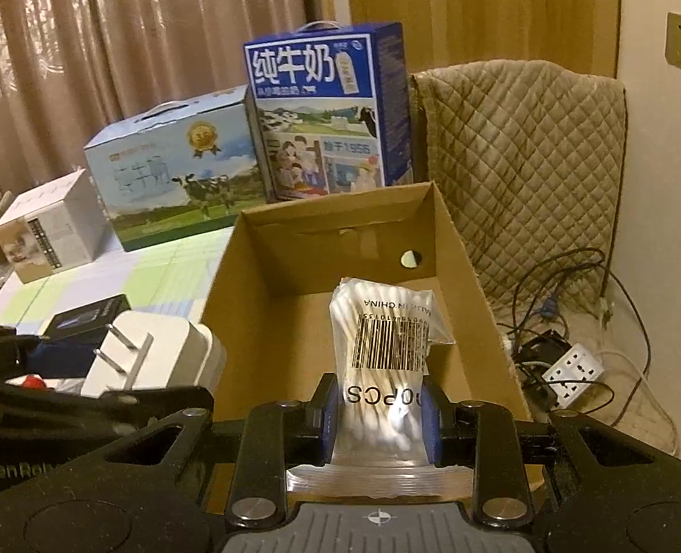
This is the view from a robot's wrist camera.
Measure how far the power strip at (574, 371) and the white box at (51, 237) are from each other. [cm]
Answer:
96.4 cm
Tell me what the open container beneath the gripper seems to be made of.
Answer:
It seems to be made of brown cardboard.
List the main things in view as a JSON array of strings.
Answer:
["black gripper", "bag of cotton swabs", "open cardboard box", "blue milk carton box", "box with a cow picture", "small white and brown box", "white plug adapter", "checked tablecloth", "quilted chair cover", "white power strip", "black cables", "curtain"]
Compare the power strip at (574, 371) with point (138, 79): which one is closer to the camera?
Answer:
the power strip at (574, 371)
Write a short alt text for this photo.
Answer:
A black gripper holds a clear bag of cotton swabs over an open cardboard box, with cartons on a table behind it.
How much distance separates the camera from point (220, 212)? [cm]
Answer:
68.4 cm
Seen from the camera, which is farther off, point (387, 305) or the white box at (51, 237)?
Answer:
the white box at (51, 237)
